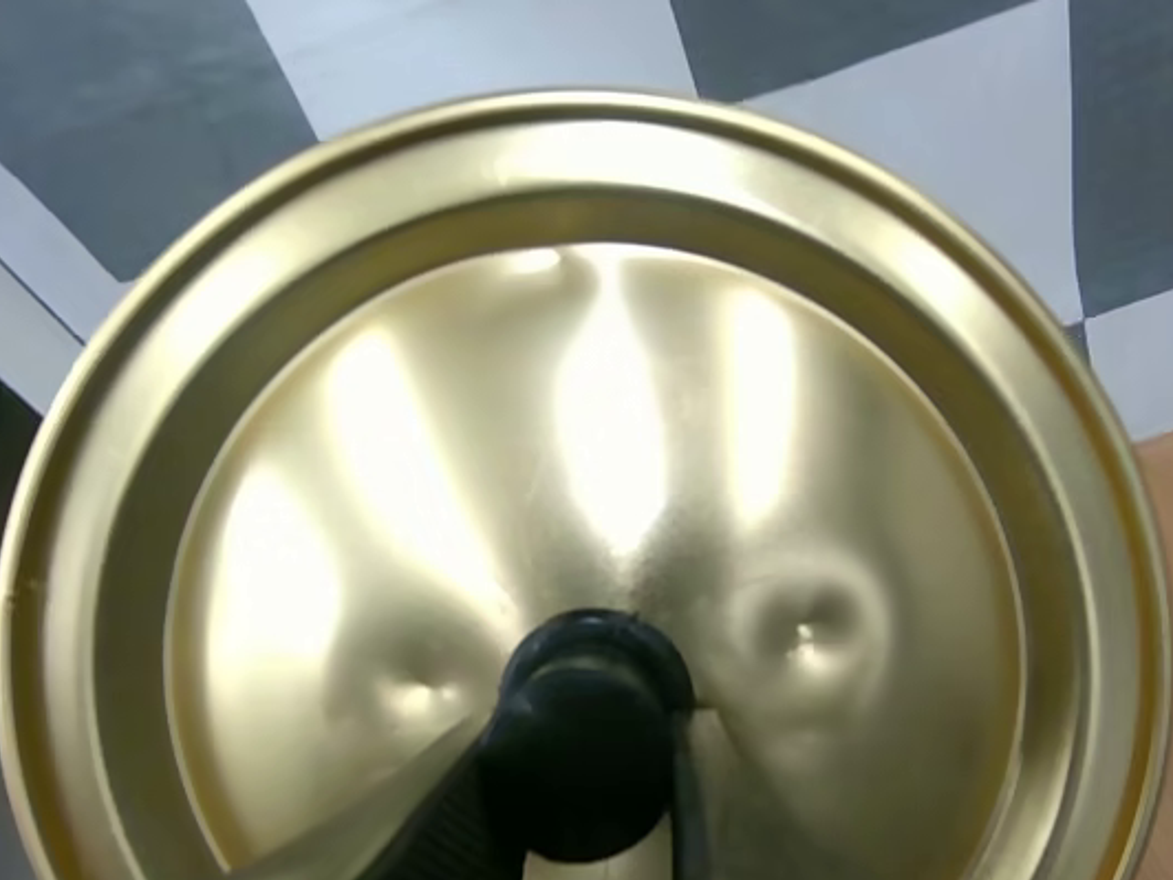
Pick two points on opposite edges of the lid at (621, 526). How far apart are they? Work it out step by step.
Actual span ≈ 18.6 cm
Endpoints: (21, 489), (1158, 560)
Span in the image = √((1158 − 21)² + (560 − 489)²) = 1139 px
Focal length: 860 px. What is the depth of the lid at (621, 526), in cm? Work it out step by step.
Depth = focal length × actual span / span in the image = 860 × 18.6 / 1139 = 14.0 cm
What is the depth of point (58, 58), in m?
0.345
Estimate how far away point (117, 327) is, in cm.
13.7
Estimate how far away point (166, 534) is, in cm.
14.8
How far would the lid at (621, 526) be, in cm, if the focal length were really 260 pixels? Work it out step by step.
Depth = focal length × actual span / span in the image = 260 × 18.6 / 1139 = 4.2 cm
